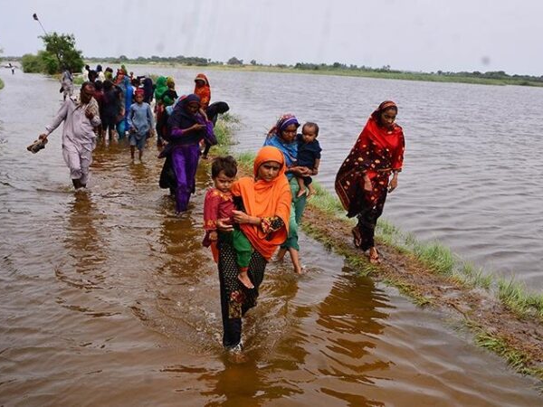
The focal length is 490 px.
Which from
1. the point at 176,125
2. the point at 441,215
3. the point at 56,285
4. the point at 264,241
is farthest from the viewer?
the point at 441,215

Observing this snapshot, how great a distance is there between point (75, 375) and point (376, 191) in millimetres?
3911

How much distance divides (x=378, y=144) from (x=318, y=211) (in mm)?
2421

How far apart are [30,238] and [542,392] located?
5378 mm

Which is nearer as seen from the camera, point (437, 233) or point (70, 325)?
point (70, 325)

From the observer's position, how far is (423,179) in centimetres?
1161

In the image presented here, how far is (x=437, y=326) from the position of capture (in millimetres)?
4505

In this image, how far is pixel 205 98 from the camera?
8.18 meters

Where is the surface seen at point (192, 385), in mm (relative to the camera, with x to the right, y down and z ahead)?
(-526, 1211, 3243)

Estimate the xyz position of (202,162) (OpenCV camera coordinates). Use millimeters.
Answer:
(-1627, -968, 11468)

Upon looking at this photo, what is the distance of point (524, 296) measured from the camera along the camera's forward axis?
17.2 ft

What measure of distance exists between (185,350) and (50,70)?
6294 centimetres

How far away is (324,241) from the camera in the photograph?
6.61 metres

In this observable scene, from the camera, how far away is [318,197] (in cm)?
895

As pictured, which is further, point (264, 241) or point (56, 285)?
point (56, 285)

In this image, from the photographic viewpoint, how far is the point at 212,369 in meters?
3.45

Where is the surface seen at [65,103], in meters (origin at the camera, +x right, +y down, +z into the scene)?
(-3.20, -1.55, 7.57)

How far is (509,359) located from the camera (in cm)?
397

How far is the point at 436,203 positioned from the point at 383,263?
13.4ft

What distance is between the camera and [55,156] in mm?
11066

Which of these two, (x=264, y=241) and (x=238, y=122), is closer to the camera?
(x=264, y=241)

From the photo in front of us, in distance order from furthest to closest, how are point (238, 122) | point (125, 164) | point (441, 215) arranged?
point (238, 122), point (125, 164), point (441, 215)

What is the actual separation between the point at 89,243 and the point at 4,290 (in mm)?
1403
